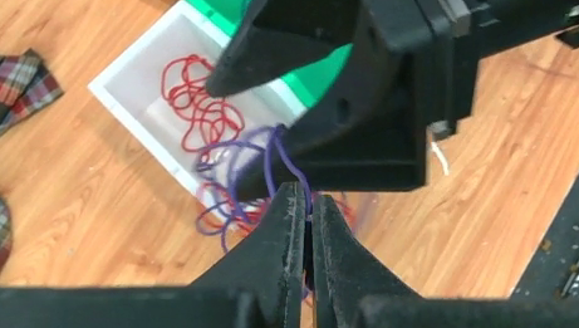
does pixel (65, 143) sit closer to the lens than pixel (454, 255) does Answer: No
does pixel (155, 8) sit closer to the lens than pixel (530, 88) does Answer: No
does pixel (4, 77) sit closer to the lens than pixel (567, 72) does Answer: No
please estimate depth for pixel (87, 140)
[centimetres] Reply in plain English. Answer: Close to 56.7 cm.
